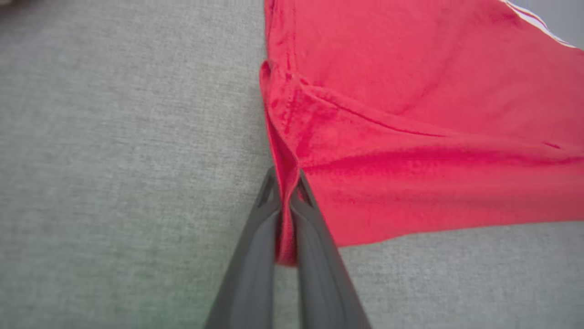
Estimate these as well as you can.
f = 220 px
foreground pick, point (143, 94) vs point (486, 176) ... point (143, 94)
point (72, 315) depth (from camera) (cm) ... 8
nearest to cam (point (142, 78)|point (493, 181)) ... point (142, 78)
point (406, 95) distance from lens (cm) ... 15
spatial distance point (143, 94) to point (493, 181) (cm) ... 21
point (367, 120) camera depth (cm) ... 13
